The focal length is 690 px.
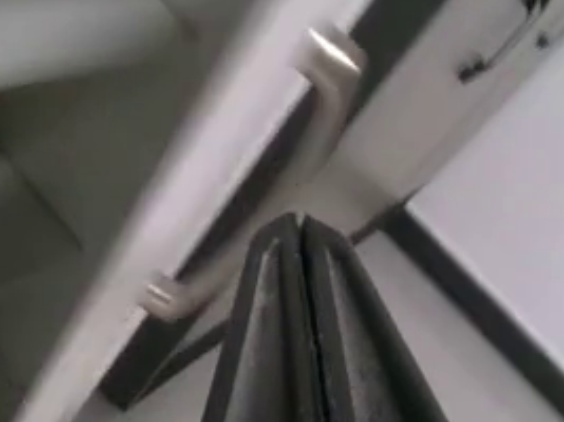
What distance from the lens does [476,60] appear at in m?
0.716

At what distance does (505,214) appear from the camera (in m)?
1.117

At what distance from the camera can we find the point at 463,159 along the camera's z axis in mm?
1119

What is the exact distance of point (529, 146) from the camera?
41.92 inches

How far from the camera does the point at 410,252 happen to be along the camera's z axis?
3.967ft

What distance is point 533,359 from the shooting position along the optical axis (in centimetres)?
115.5

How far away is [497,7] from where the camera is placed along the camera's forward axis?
61.2 cm

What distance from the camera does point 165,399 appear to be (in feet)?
2.904
